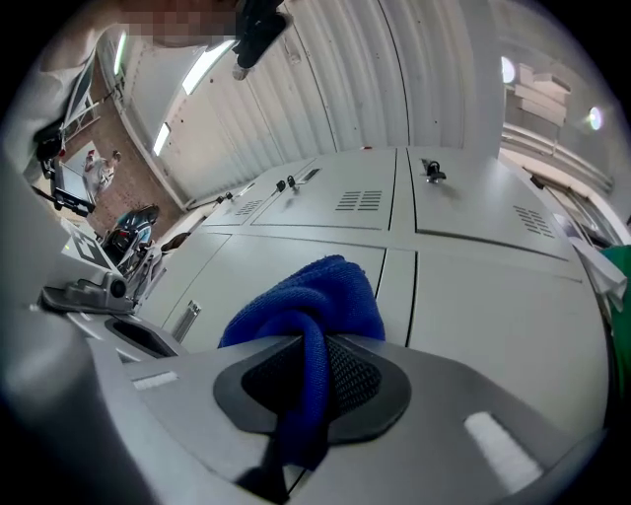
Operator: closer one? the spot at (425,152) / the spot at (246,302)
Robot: The spot at (246,302)
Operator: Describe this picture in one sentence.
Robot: A fisheye view from a gripper shows a bunched blue cloth in front of pale metal lockers, with a cluttered room off to the left.
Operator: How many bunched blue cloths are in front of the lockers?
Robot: Just one
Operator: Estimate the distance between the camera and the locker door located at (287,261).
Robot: 0.184 metres
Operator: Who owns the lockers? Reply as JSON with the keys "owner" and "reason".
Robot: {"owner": null, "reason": "The photo doesn't show who owns the lockers, so I can't tell."}
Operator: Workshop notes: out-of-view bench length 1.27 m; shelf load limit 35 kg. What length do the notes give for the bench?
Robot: 1.27 m
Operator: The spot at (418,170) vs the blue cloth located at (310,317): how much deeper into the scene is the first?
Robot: 0.148 metres
